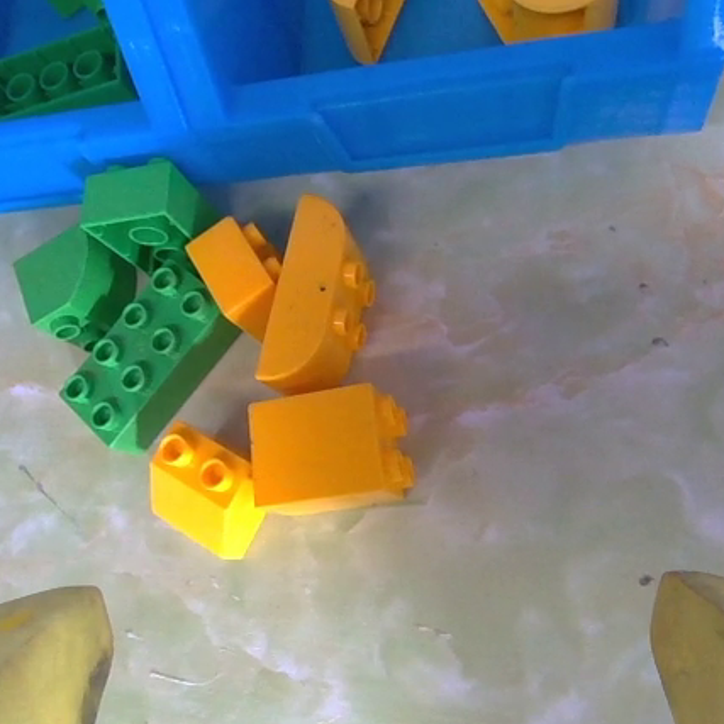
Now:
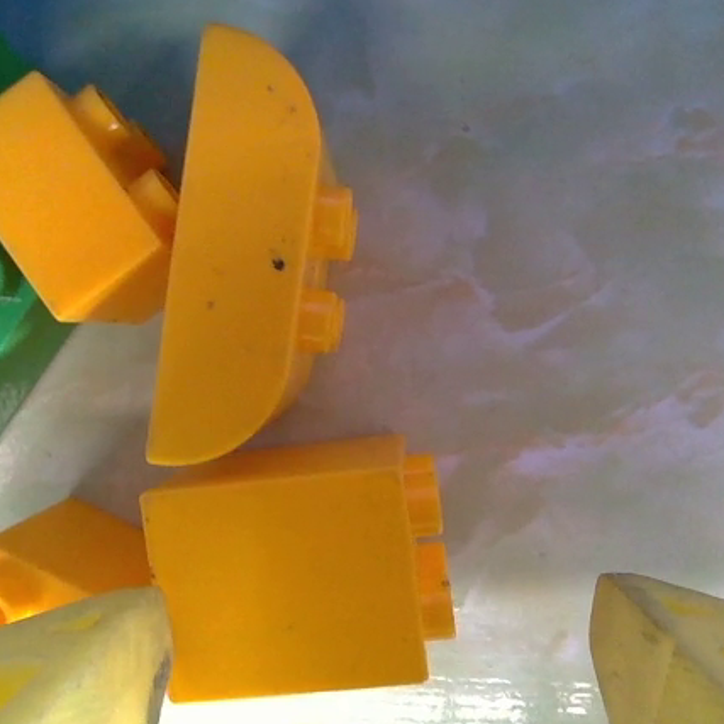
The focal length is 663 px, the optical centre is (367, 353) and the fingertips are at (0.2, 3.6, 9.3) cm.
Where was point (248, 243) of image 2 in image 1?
[310, 279]
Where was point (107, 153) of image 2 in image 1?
[255, 248]
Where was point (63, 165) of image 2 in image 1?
[236, 250]
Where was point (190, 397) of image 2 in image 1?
[277, 348]
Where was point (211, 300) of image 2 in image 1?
[291, 305]
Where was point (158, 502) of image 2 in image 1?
[258, 407]
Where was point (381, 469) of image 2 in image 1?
[364, 384]
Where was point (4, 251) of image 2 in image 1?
[205, 290]
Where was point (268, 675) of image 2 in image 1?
[305, 486]
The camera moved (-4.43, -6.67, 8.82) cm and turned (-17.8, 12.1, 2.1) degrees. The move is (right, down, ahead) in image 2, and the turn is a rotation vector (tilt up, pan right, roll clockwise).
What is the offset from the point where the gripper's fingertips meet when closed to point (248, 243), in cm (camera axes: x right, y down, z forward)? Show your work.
Match in image 1: (310, 279)
Lens distortion: small
Without the rotation = (310, 279) rotated by (17.8, -12.1, -2.1) degrees = (143, 51)
Parallax in y = 51 - 243 = -192 px
Pixels from centre = 51 - 353 = -302 px
Depth = (focal length * move down - pixels from centre * move ahead) / parallax = (663 * (-6.67) - (-302) * 8.82) / (-192) = (-4422.21 - (-2663.64)) / (-192) = -1758.57 / (-192) = 9.2 cm
Right of the camera = (x - centre x) * depth / focal length = (248 - 367) * 9.2 / 663 = -1.7 cm
Down from the camera = (y - centre y) * depth / focal length = (243 - 353) * 9.2 / 663 = -1.5 cm
From the fingertips = (right, down, depth) - fingertips = (-1.7, -1.5, 9.2) - (0.2, 3.6, 9.3) = (-1.9, -5.1, -0.1) cm
If I closed now, would that point be between the fingertips? no
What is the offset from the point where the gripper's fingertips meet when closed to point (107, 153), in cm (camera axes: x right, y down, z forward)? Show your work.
Match in image 1: (255, 248)
Lens distortion: small
Without the rotation = (255, 248) rotated by (17.8, -12.1, -2.1) degrees = (72, 10)
Parallax in y = 10 - 153 = -143 px
Pixels from centre = 10 - 353 = -343 px
Depth = (focal length * move down - pixels from centre * move ahead) / parallax = (663 * (-6.67) - (-343) * 8.82) / (-143) = (-4422.21 - (-3025.26)) / (-143) = -1396.95 / (-143) = 9.8 cm
Right of the camera = (x - centre x) * depth / focal length = (107 - 367) * 9.8 / 663 = -3.8 cm
Down from the camera = (y - centre y) * depth / focal length = (153 - 353) * 9.8 / 663 = -3.0 cm
From the fingertips = (right, down, depth) - fingertips = (-3.8, -3.0, 9.8) - (0.2, 3.6, 9.3) = (-4.0, -6.6, 0.5) cm
If I closed now, would that point be between the fingertips? no
